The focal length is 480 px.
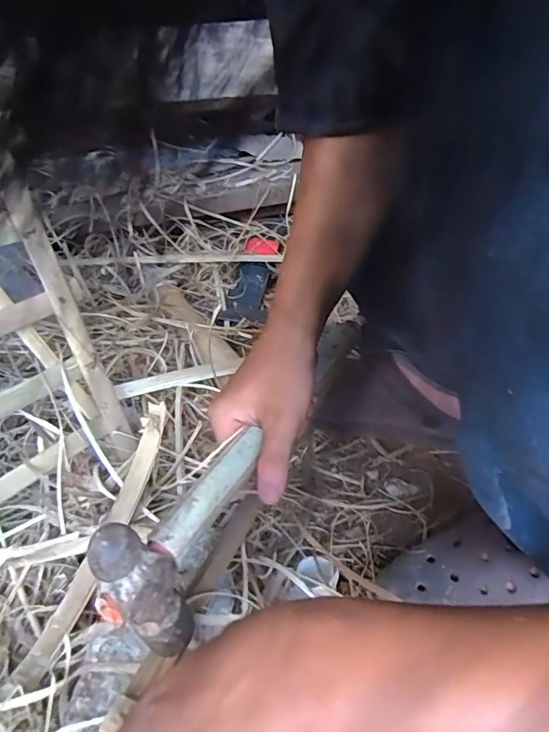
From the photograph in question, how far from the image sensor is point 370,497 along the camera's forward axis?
490mm

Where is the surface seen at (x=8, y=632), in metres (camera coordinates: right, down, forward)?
(-0.185, 0.184, 0.340)

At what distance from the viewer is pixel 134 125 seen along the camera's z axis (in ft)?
3.319

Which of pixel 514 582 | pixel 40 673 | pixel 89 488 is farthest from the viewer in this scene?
pixel 89 488

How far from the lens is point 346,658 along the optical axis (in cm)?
18.8

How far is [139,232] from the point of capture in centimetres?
82.7

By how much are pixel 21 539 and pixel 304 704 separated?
305 mm

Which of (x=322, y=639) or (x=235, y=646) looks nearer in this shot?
(x=322, y=639)

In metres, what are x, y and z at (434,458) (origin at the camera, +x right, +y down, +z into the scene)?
(0.175, 0.100, 0.542)

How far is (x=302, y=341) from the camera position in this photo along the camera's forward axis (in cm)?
33.9

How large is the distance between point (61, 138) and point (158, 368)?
0.563 metres

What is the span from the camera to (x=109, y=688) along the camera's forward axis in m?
0.293

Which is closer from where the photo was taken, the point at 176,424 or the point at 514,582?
the point at 514,582

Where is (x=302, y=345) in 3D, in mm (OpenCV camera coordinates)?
(19, -14, 339)

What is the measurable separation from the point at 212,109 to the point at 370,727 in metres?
1.145

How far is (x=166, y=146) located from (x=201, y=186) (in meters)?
0.160

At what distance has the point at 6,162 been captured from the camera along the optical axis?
1.186 feet

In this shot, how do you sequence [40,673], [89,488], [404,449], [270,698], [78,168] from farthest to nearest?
[78,168] → [404,449] → [89,488] → [40,673] → [270,698]

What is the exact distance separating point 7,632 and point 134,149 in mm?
949

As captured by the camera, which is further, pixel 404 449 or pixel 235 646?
pixel 404 449

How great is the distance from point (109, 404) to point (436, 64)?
382mm

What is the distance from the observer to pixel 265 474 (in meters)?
0.314

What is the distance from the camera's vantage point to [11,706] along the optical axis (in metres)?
0.286
